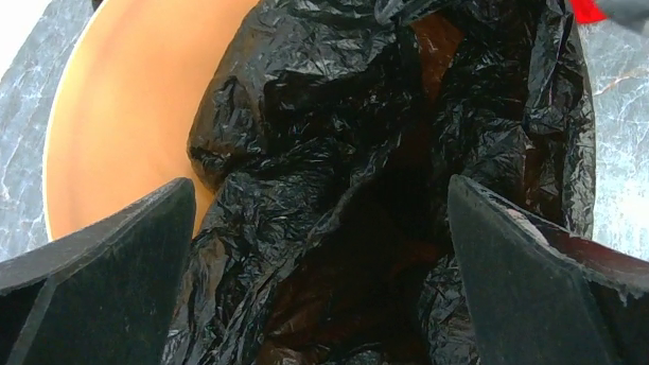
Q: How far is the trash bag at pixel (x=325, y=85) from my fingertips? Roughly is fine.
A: 2 in
